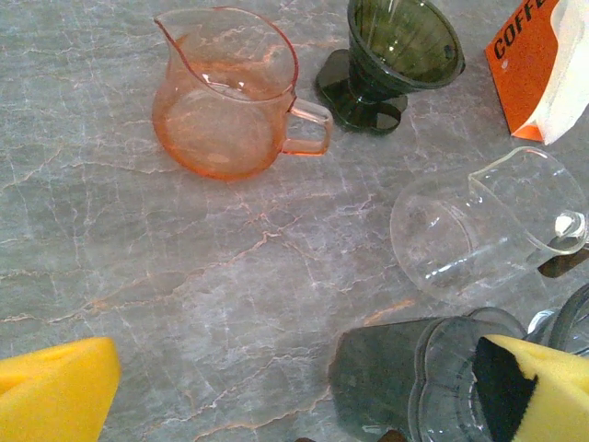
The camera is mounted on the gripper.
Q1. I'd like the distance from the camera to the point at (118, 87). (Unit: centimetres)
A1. Roughly 28.2 centimetres

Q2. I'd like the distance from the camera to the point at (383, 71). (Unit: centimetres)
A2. Roughly 26.6 centimetres

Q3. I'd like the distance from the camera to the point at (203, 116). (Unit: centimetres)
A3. Roughly 29.4 centimetres

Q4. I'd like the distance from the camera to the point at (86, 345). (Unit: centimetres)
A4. Roughly 8.5 centimetres

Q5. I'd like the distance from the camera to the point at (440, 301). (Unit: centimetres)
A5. Roughly 31.2 centimetres

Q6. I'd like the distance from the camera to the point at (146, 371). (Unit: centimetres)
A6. Roughly 22.5 centimetres

